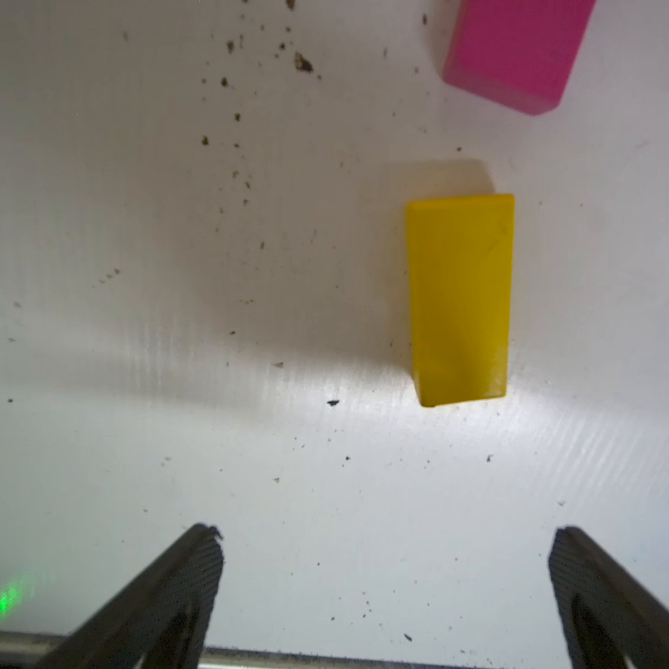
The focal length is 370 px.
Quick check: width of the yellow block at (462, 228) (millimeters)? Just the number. 28
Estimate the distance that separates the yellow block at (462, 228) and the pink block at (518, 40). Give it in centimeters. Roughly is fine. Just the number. 4
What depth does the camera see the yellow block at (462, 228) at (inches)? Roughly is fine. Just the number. 4
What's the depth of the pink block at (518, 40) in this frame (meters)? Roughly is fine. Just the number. 0.09
